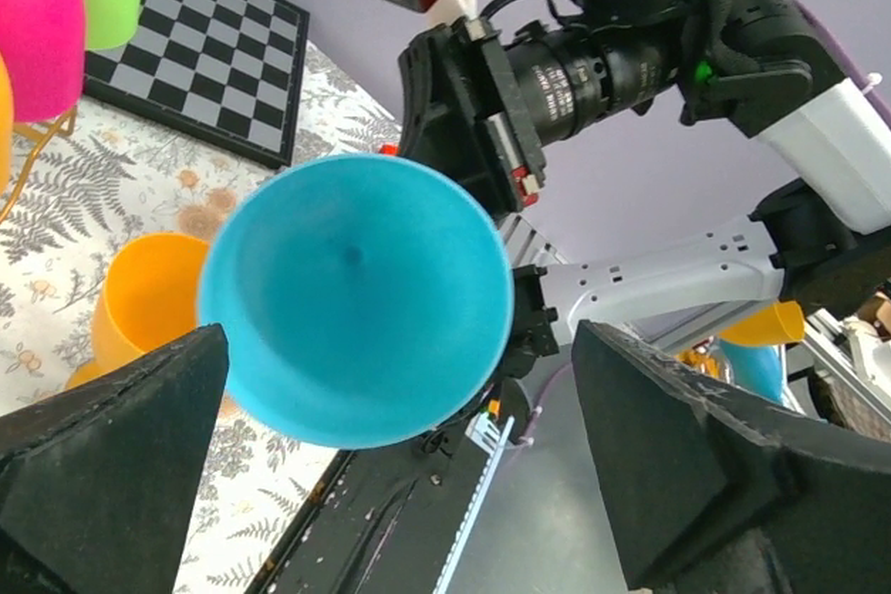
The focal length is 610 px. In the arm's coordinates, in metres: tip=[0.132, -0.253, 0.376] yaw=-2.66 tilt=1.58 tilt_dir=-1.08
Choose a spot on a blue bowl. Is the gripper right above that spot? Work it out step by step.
Blue bowl: pixel (358, 294)
Spot straight below the gripper: (322, 407)
Error right in the picture ≈ 0.004 m
Error up in the picture ≈ 0.035 m
Picture right, in the arm's axes = (cos(yaw), sin(yaw)) = (cos(-2.66), sin(-2.66)) = (-0.886, -0.463)
Picture up, in the arm's axes = (-sin(yaw), cos(yaw)) = (0.463, -0.886)
Move = error right * picture right + error up * picture up = 0.004 * (-0.886, -0.463) + 0.035 * (0.463, -0.886) = (0.013, -0.033) m
Target = tip + move = (0.132, -0.253) + (0.013, -0.033) = (0.145, -0.286) m
Distance to move = sqrt(0.013^2 + (-0.033)^2) = 0.035 m
Lined up (within 0.02 m)? 0.035 >= 0.02, so no
